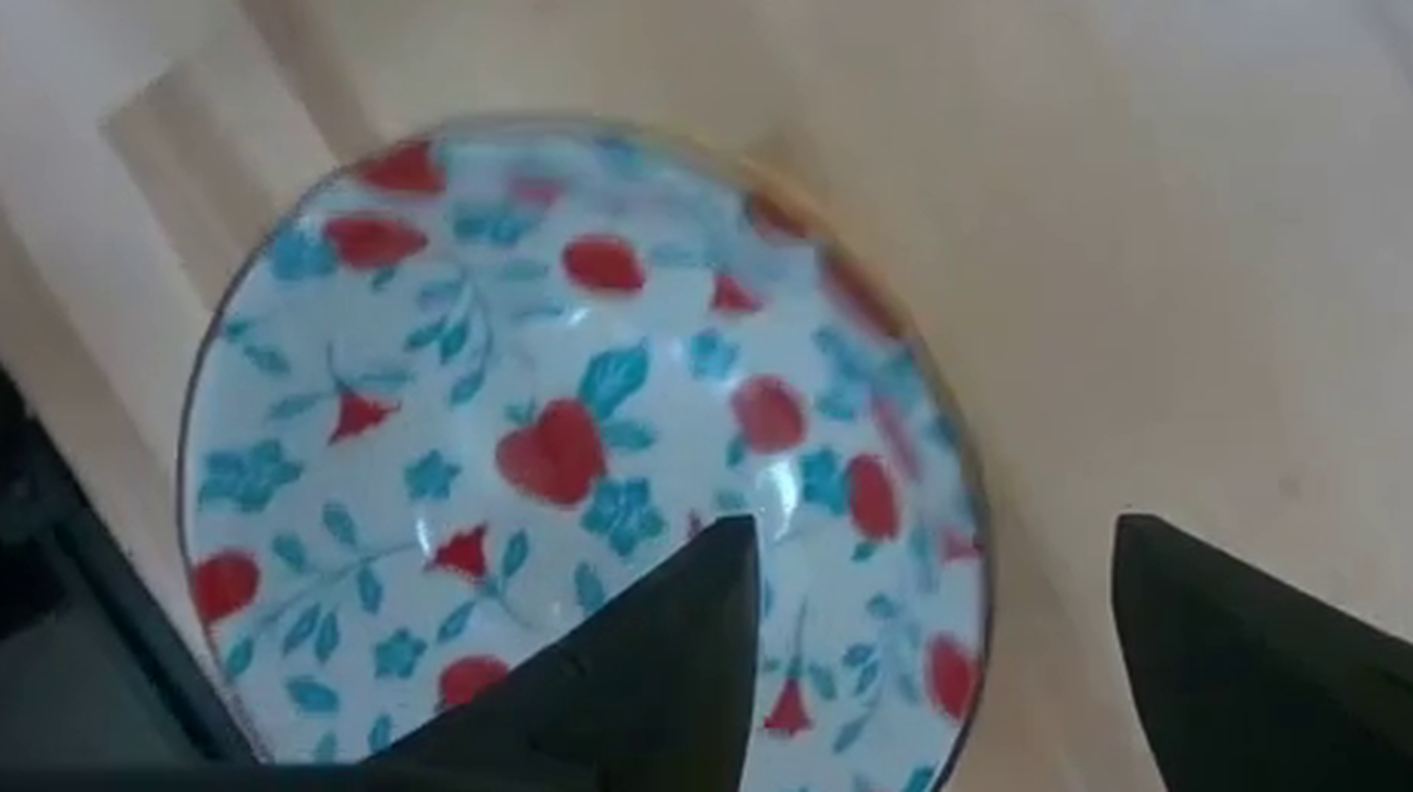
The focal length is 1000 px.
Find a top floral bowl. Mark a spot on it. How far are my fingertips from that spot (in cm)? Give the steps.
Where the fingertips would meet: at (938, 551), depth ≈ 10.9 cm
Top floral bowl: at (555, 356), depth ≈ 17.4 cm
Ahead = object depth - fingertip depth = 17.4 - 10.9 = 6.5 cm
Right of the fingertips ≈ -6.1 cm
Down from the fingertips ≈ -2.3 cm
Distance = √(ahead² + right² + down²) = √(6.5² + (-6.1)² + (-2.3)²) = 9.2 cm
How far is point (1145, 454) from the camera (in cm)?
17.8
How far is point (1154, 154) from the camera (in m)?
0.168
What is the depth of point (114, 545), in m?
0.221
